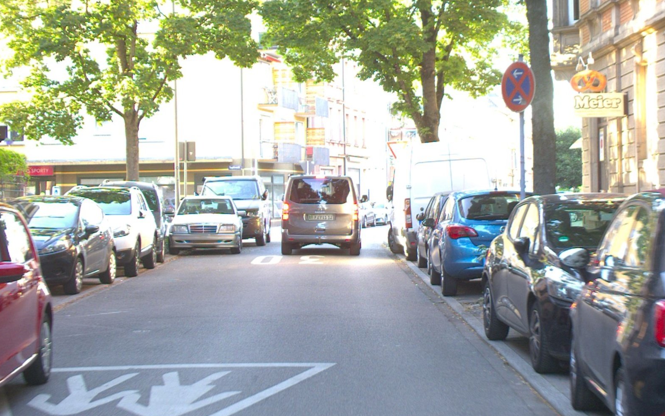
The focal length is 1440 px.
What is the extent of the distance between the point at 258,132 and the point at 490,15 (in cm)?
3761

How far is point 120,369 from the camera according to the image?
40.5 feet

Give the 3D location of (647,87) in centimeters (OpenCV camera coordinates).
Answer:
(652, -246, 2981)

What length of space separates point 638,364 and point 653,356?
119 millimetres

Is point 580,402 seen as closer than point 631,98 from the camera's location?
Yes

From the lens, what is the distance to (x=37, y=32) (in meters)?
39.8

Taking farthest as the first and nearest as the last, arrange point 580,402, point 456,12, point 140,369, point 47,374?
point 456,12
point 140,369
point 47,374
point 580,402

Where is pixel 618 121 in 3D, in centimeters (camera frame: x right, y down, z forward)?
(606, -182, 3053)

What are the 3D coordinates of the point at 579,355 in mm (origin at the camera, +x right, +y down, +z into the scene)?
(1668, 987, 9735)

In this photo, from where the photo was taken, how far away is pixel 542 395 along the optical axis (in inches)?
431

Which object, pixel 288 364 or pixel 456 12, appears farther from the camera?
pixel 456 12

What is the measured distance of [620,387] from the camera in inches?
292

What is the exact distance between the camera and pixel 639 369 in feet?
23.1

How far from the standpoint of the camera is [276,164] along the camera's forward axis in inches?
2908

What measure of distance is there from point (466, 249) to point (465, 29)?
604 inches

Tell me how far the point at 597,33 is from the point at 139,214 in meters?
13.2

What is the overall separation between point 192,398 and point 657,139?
20.8 metres

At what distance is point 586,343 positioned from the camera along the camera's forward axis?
916 cm

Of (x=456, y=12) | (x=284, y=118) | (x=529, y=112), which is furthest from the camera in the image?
(x=284, y=118)

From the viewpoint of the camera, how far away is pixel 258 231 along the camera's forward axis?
3945 cm

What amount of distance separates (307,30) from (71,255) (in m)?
15.9

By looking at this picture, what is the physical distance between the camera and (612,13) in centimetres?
3256

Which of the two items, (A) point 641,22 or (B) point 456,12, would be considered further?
(B) point 456,12
